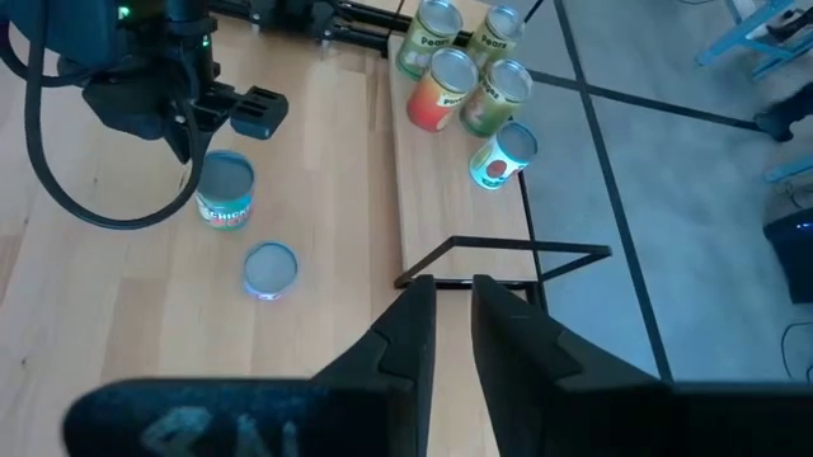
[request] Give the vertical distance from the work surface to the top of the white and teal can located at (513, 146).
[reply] Measured up from the work surface, the highest point of the white and teal can located at (513, 146) is at 0.13 m.
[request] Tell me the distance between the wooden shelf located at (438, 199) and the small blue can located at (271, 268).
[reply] Measured in 3D, the distance from the wooden shelf located at (438, 199) to the small blue can located at (271, 268) is 0.24 m.
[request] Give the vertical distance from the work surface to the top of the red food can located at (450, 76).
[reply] Measured up from the work surface, the highest point of the red food can located at (450, 76) is at 0.14 m.
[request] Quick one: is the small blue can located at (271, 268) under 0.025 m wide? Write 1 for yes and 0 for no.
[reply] 0
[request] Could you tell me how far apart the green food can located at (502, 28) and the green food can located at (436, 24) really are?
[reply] As the crow flies, the green food can located at (502, 28) to the green food can located at (436, 24) is 0.11 m.
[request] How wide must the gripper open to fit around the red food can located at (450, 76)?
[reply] In reality, the red food can located at (450, 76) is 0.06 m wide.
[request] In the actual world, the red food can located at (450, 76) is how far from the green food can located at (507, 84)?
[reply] As the crow flies, the red food can located at (450, 76) to the green food can located at (507, 84) is 0.09 m.
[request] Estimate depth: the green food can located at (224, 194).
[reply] The scene depth at the green food can located at (224, 194) is 0.44 m.
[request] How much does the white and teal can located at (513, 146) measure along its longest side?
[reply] Measured along its longest side, the white and teal can located at (513, 146) is about 0.10 m.
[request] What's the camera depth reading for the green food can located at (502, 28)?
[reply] Along the camera's viewing axis, the green food can located at (502, 28) is 0.61 m out.
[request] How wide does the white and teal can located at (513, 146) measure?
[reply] The white and teal can located at (513, 146) measures 0.06 m across.
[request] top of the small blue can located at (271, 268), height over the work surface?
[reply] The top of the small blue can located at (271, 268) is 0.03 m above the work surface.
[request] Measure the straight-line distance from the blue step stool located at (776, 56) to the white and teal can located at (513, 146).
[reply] A string stretched from the blue step stool located at (776, 56) to the white and teal can located at (513, 146) would measure 3.85 m.
